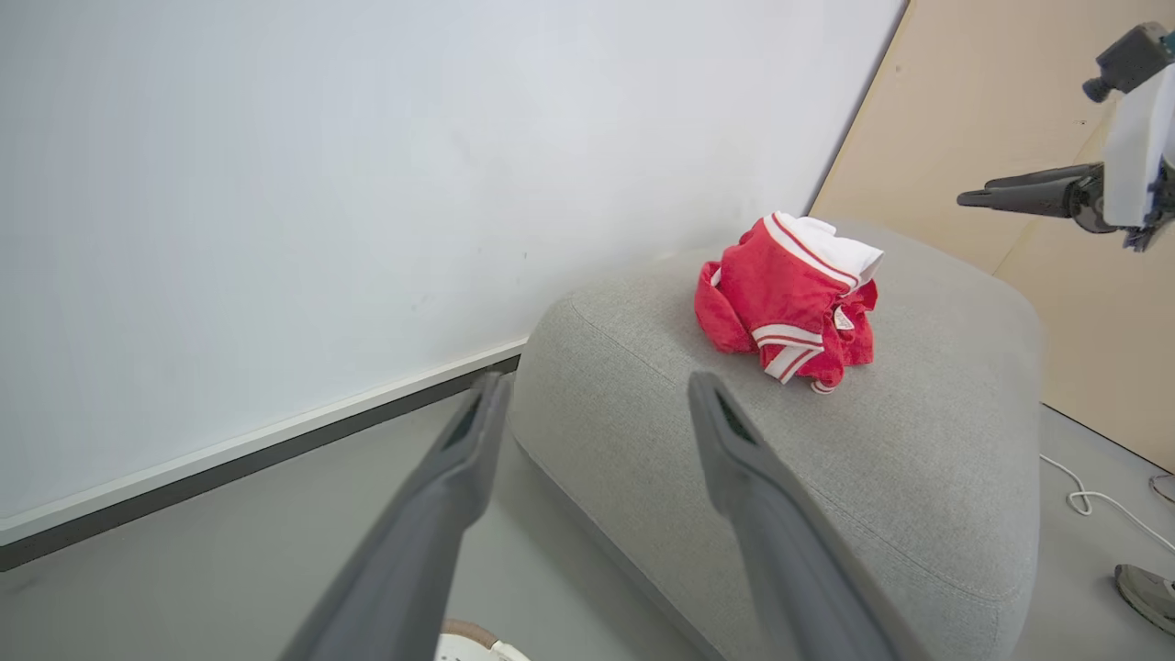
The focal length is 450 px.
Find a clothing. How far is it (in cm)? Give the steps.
Location: (789, 308)
Opposite edges: (700, 276), (869, 318)
Span in pixels = √((869 - 700)² + (318 - 276)²) = 174 px
Physical span ≈ 16.6 cm
Distance = focal length × physical span / span in pixels = 450 × 16.6 / 174 = 42.9 cm
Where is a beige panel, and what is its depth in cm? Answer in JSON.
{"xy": [1028, 109], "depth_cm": 111.8}
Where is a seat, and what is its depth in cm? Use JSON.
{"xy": [918, 440], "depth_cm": 41.6}
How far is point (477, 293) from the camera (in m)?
0.743
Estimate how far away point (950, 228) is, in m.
1.329
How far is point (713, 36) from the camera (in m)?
0.799
